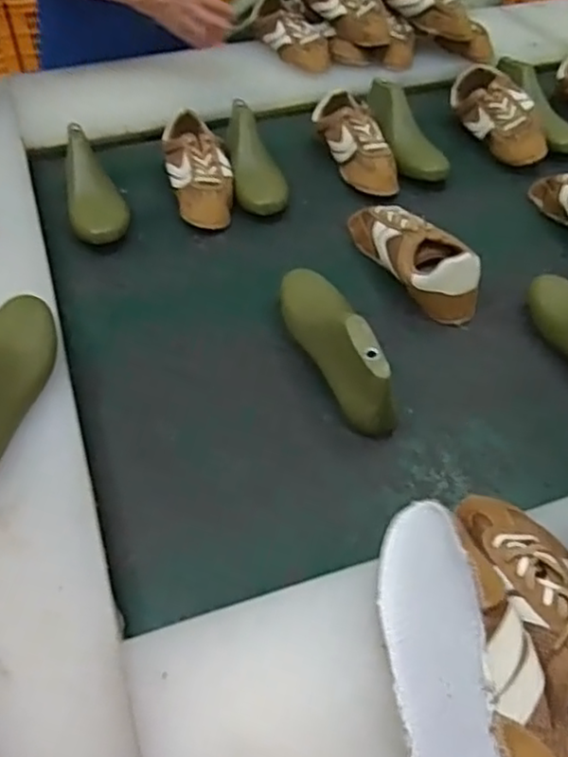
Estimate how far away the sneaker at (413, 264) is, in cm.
83.7
